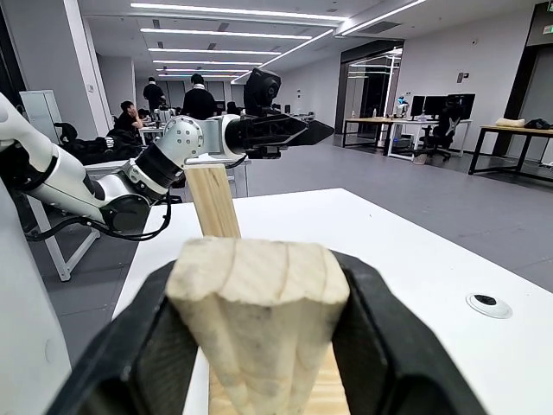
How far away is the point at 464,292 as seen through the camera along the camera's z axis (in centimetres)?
39.6

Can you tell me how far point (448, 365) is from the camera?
53mm

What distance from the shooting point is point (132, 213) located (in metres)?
0.390

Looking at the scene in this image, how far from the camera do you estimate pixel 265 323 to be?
66mm

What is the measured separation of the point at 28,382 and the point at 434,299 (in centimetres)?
46.7

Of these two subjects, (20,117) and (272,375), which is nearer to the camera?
(272,375)

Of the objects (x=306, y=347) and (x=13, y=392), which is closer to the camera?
(x=306, y=347)

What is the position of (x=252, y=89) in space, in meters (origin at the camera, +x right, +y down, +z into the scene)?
(-0.024, -0.179, 0.332)

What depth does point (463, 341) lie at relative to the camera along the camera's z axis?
320mm

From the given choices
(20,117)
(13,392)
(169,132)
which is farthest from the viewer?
(169,132)

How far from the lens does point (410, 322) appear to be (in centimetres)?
6.0

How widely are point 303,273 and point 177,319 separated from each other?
0.034 m

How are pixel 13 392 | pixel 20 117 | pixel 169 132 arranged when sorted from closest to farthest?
1. pixel 13 392
2. pixel 20 117
3. pixel 169 132

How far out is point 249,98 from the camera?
336 millimetres

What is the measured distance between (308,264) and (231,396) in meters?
0.057

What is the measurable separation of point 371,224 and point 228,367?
0.599m

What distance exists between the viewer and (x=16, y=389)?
17.8cm

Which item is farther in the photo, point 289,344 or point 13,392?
point 13,392

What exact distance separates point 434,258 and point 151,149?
514mm

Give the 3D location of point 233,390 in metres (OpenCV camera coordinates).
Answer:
(-0.013, 0.053, 0.088)

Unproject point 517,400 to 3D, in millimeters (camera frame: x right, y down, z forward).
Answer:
(241, 166, 250)

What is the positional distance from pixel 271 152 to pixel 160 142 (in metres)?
0.169

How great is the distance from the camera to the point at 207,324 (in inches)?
2.70
